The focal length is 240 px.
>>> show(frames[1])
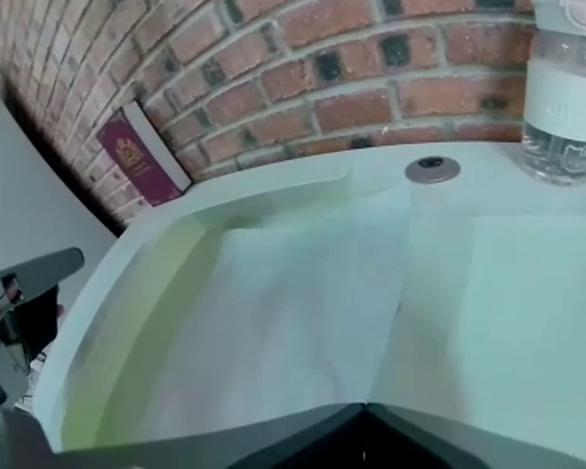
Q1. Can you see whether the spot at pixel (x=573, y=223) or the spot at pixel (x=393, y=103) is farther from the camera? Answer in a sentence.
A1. Of the spot at pixel (x=573, y=223) and the spot at pixel (x=393, y=103), the one farther from the camera is the spot at pixel (x=393, y=103).

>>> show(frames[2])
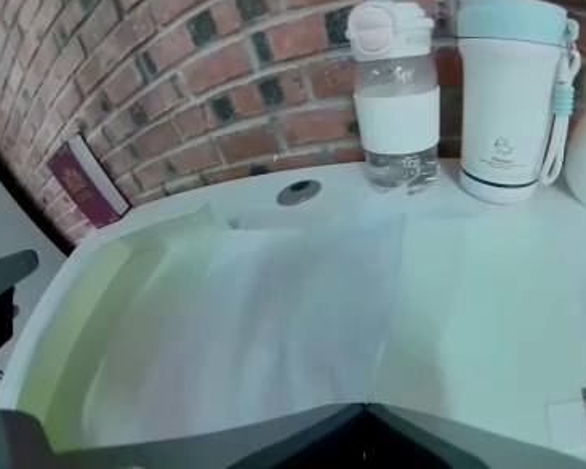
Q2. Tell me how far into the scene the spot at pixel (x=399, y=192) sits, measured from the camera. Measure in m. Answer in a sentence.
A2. The z-distance from the camera to the spot at pixel (x=399, y=192) is 0.235 m.

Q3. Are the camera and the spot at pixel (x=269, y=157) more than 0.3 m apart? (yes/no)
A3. Yes.

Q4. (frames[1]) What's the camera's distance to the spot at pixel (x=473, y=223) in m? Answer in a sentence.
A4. Along the camera's viewing axis, the spot at pixel (x=473, y=223) is 0.155 m out.

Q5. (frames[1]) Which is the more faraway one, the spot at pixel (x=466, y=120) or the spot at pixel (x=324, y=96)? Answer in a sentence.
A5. Measured from the camera, the farther of the spot at pixel (x=466, y=120) and the spot at pixel (x=324, y=96) is the spot at pixel (x=324, y=96).

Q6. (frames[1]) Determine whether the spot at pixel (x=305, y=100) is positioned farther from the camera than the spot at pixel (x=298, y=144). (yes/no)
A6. No.

